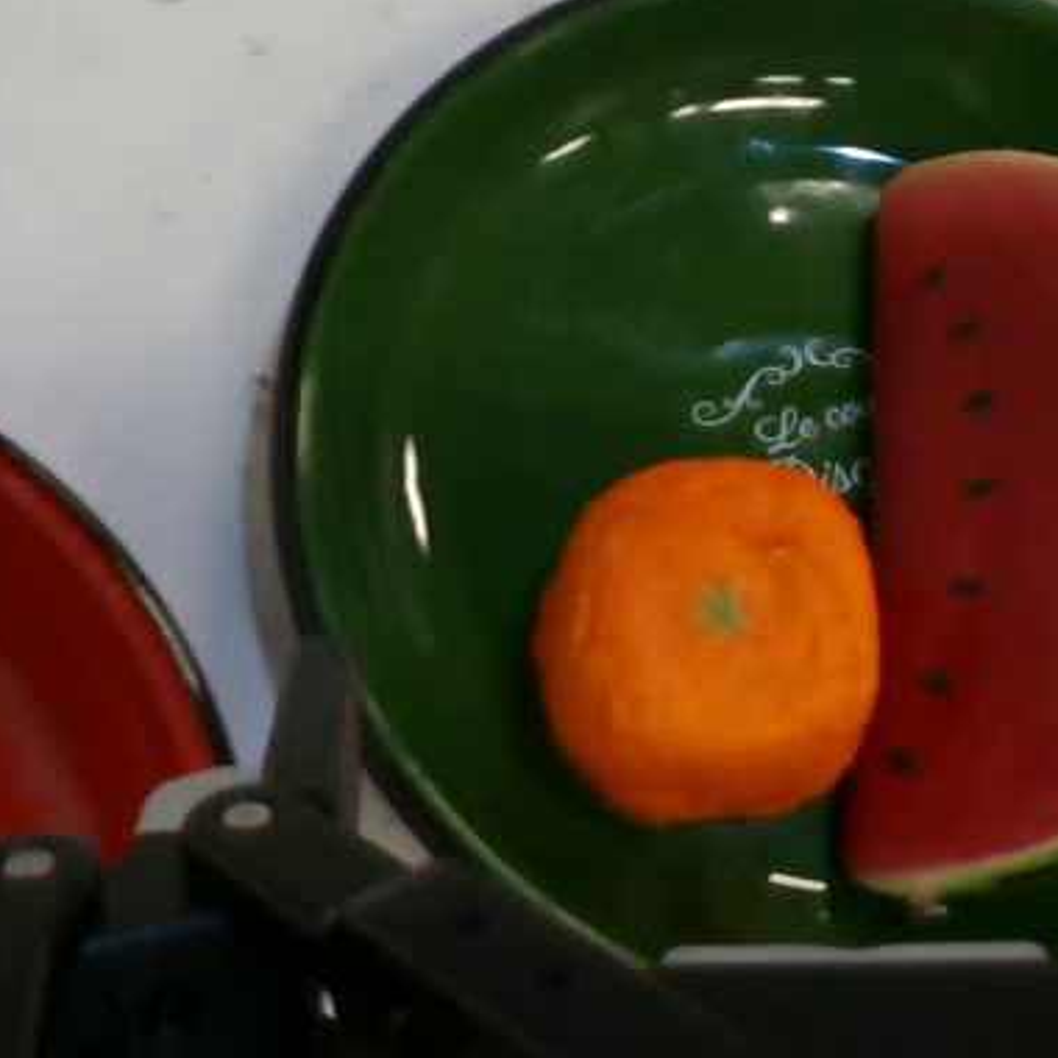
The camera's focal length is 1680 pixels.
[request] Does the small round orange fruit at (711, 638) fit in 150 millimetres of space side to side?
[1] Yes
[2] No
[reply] [1]
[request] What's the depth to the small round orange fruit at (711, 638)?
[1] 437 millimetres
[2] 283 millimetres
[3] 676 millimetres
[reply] [2]
